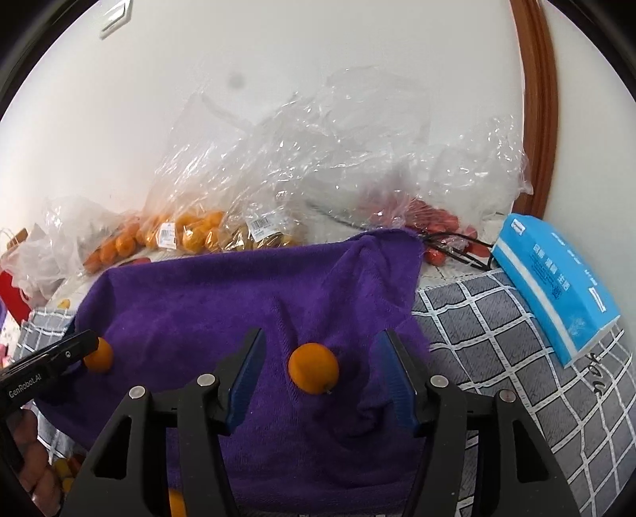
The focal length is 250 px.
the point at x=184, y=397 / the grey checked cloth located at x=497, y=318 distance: 22.5 cm
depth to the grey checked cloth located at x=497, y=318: 17.1 cm
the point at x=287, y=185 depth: 24.9 cm
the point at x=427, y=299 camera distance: 20.9 cm
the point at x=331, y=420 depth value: 12.9 cm
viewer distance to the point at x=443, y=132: 31.9 cm
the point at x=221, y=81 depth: 26.7 cm
